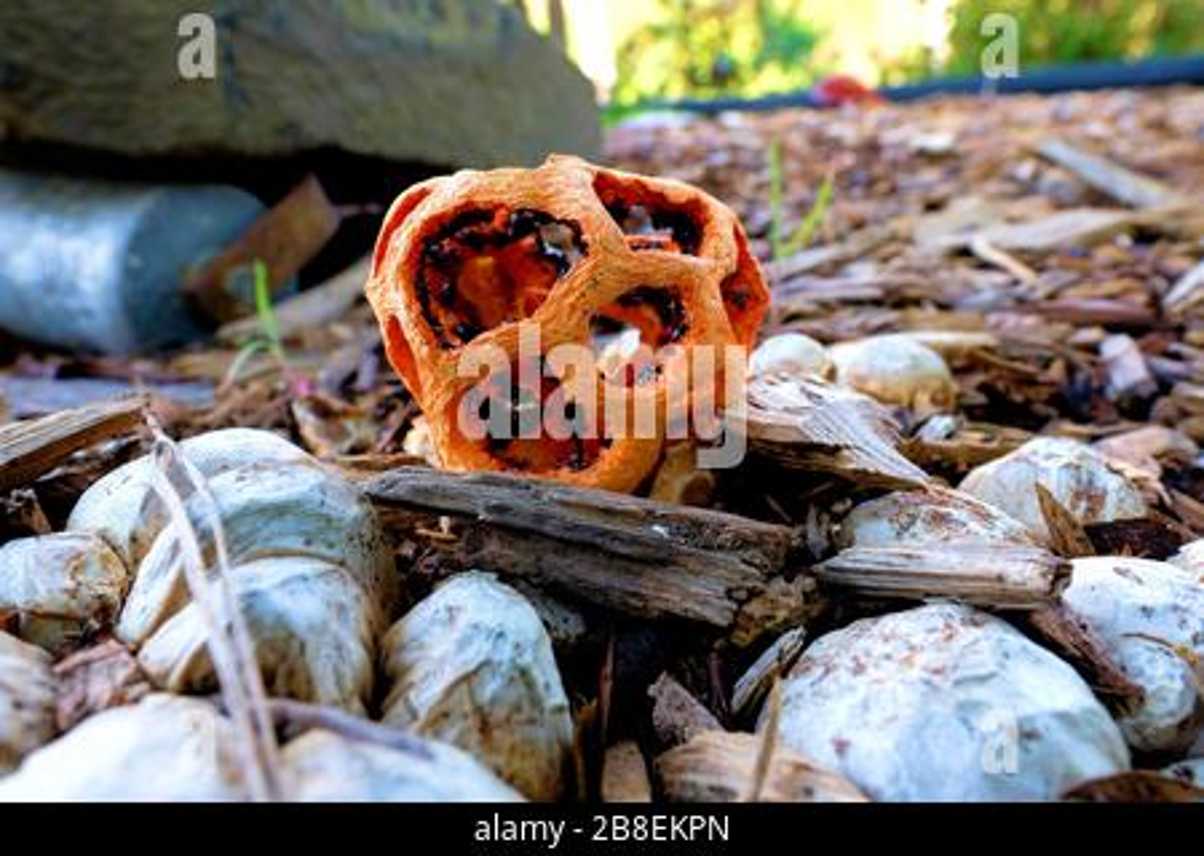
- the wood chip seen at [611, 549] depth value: 12.7 in.
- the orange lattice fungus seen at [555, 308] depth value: 13.1 in.
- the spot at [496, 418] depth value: 14.0 in.
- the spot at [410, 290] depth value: 13.5 in.
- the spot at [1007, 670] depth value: 11.5 in.
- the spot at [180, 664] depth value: 11.0 in.
